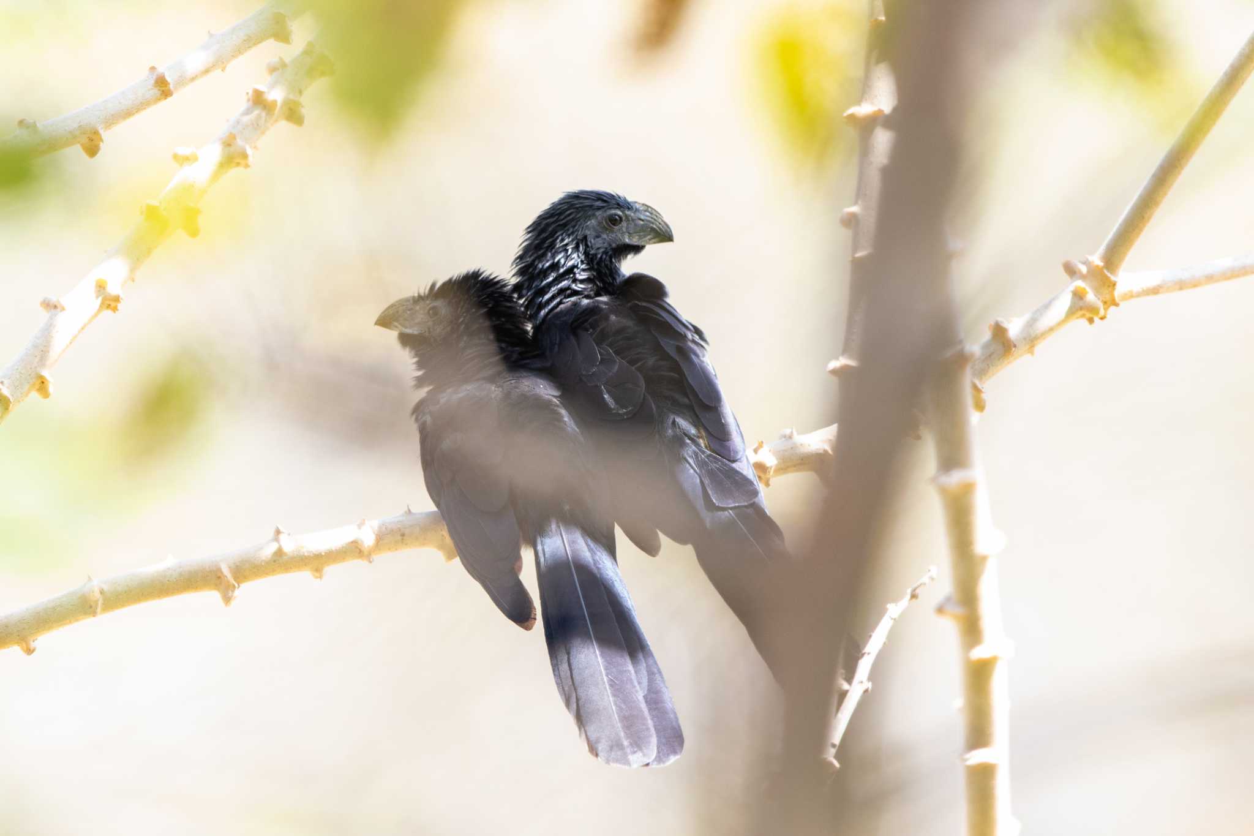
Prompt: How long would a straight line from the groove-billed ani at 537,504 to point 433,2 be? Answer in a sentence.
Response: I'd say 0.415 meters.

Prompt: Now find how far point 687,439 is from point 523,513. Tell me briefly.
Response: Looks like 0.101 meters.

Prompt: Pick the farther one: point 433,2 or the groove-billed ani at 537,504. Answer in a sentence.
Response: My answer is the groove-billed ani at 537,504.

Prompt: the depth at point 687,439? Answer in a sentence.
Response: It's 0.896 meters away.

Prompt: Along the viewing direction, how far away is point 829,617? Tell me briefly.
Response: Looks like 0.385 meters.

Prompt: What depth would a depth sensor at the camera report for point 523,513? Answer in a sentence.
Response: It's 0.871 meters away.

